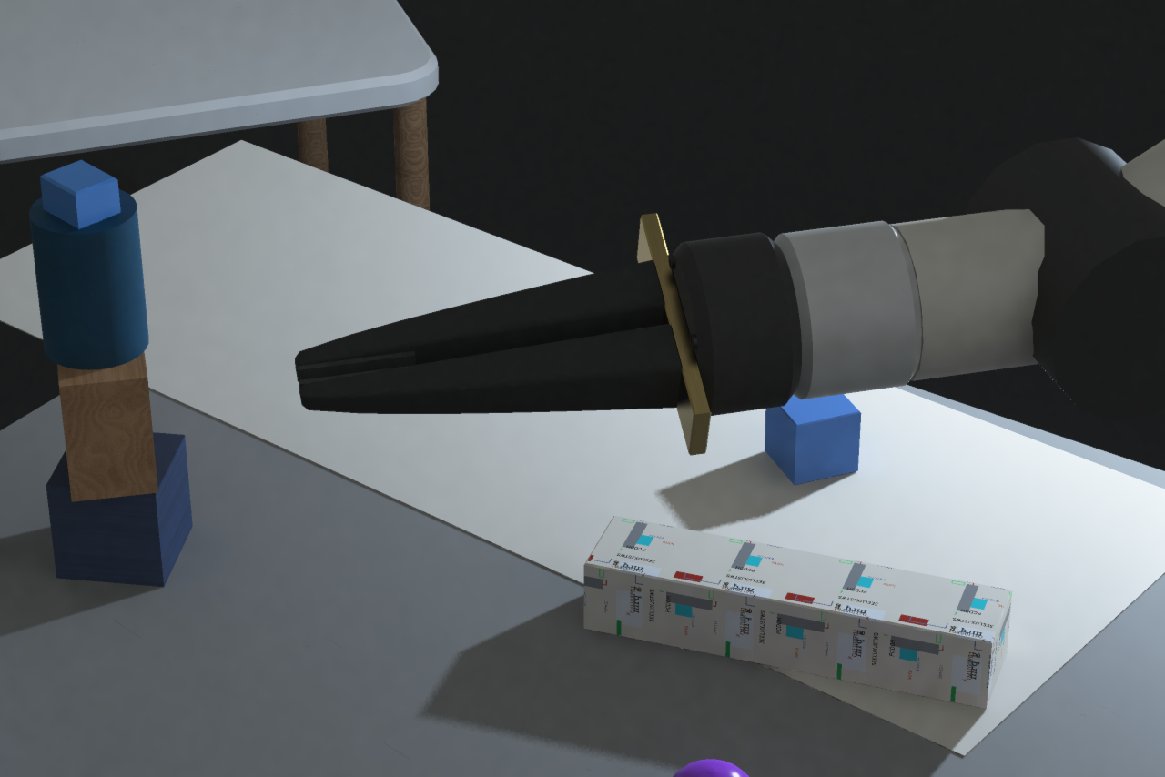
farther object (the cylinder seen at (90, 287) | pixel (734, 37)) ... pixel (734, 37)
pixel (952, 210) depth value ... 3.18 m
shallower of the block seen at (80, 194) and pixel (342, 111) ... the block seen at (80, 194)
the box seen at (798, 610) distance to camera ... 1.33 m
